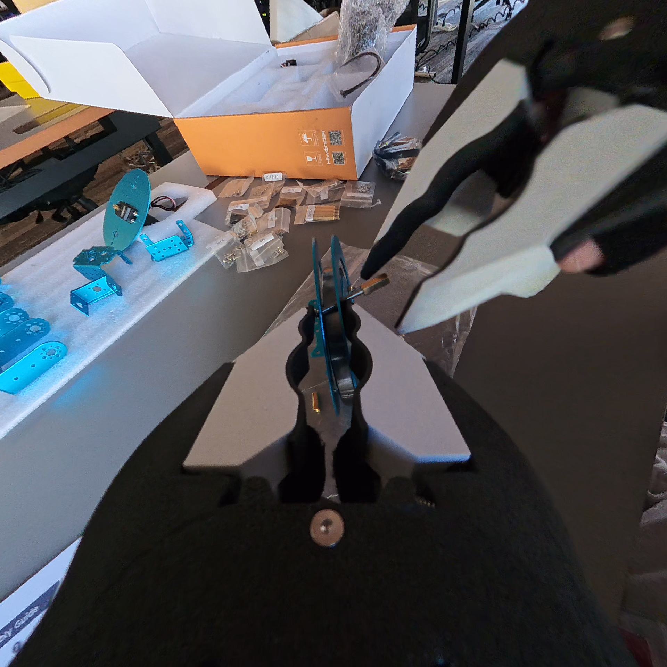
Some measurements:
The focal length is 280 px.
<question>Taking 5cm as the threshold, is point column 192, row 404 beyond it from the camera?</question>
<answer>Yes.</answer>
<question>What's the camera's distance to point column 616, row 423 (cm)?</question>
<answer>18.9</answer>
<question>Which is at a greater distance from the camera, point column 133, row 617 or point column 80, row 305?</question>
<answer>point column 80, row 305</answer>
